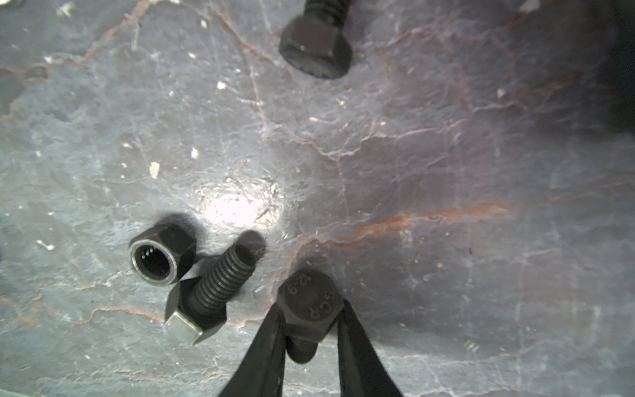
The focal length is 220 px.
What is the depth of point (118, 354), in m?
0.12
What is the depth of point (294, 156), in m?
0.08
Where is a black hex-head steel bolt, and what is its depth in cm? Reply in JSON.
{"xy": [316, 48], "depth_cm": 5.3}
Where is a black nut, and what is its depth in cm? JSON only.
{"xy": [161, 251], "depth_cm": 8.3}
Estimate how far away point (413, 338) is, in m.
0.10
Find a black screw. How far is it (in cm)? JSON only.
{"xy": [221, 283], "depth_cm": 8.3}
